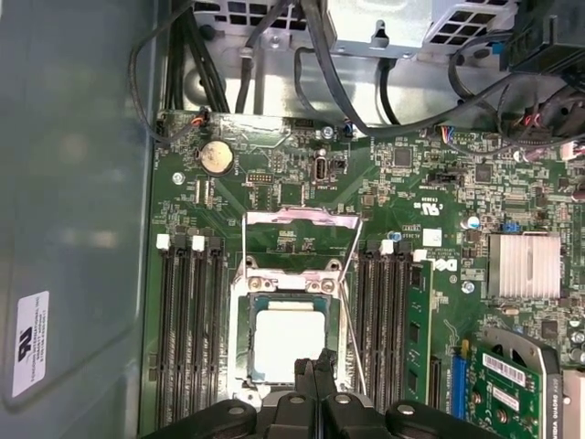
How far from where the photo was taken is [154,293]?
0.23 meters

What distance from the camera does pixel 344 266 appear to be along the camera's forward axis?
0.23 metres

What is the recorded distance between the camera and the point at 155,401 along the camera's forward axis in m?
0.22

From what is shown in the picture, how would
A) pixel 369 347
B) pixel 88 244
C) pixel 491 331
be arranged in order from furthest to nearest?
pixel 369 347 > pixel 491 331 > pixel 88 244

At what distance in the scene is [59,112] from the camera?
12.4 centimetres

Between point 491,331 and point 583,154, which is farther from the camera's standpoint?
point 583,154

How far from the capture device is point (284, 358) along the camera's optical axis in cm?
22.4

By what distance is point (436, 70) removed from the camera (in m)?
0.26

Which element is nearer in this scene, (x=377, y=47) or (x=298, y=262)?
(x=377, y=47)

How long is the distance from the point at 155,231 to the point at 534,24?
0.24m

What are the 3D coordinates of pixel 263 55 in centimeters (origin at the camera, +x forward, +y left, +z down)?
(25.2, 1.9, -11.8)

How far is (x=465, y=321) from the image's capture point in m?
0.24

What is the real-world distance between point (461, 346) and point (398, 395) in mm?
54

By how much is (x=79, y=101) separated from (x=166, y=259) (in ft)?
0.36

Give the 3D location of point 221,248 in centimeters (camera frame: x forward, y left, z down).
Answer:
(22.8, 4.4, 1.5)

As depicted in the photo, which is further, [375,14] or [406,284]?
[406,284]

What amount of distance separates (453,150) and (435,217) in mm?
48

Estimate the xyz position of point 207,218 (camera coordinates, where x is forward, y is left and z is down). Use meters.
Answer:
(0.231, 0.053, -0.004)

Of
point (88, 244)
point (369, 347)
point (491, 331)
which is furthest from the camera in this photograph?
point (369, 347)

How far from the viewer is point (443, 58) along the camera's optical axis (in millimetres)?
264

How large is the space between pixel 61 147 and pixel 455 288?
237mm

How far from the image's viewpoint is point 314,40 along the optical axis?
171 mm

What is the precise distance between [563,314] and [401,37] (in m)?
0.22
